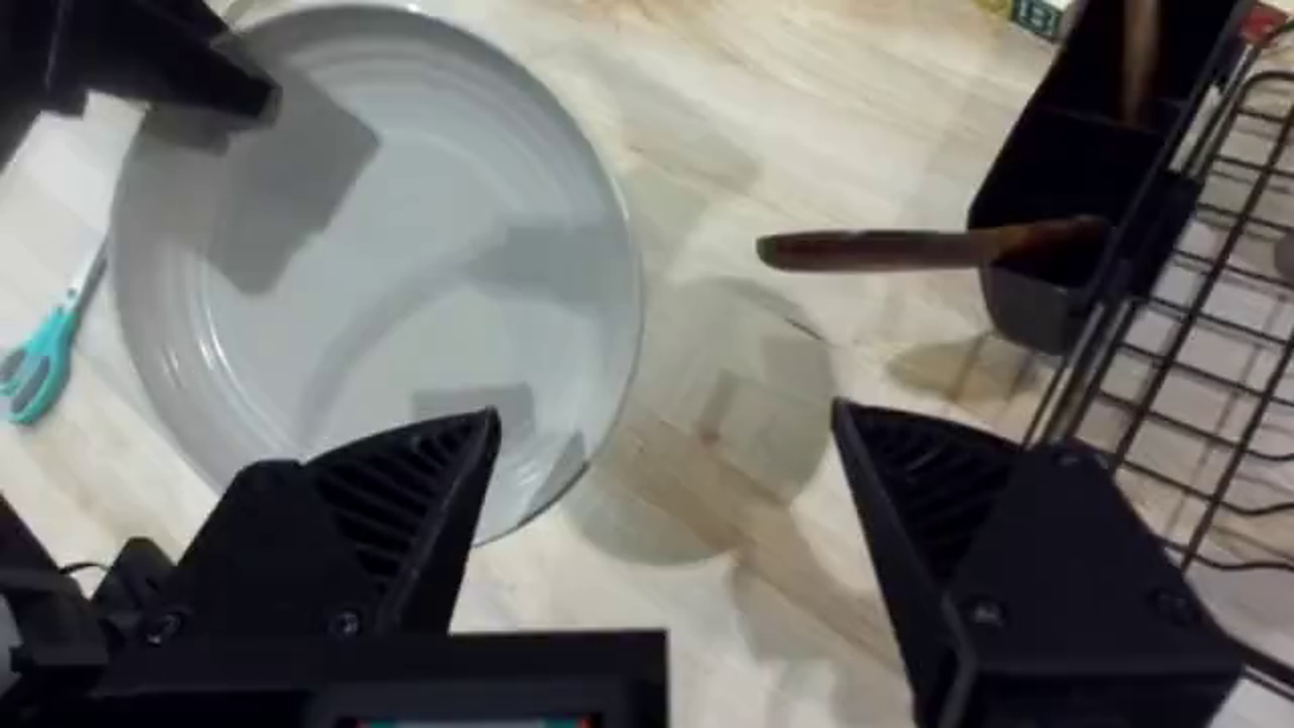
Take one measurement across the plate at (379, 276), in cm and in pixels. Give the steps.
Physical size ≈ 17.7 cm
Opposite edges: (114, 209), (641, 315)
Size in pixels = √((641 − 114)² + (315 − 209)²) = 538 px
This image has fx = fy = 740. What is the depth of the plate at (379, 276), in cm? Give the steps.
Depth = focal length × physical size / size in pixels = 740 × 17.7 / 538 = 24.3 cm
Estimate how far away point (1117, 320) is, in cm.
38.4
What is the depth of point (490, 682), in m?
0.098
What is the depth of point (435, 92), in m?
0.230
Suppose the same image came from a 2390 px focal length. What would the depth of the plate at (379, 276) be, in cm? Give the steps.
Depth = focal length × physical size / size in pixels = 2390 × 17.7 / 538 = 78.6 cm
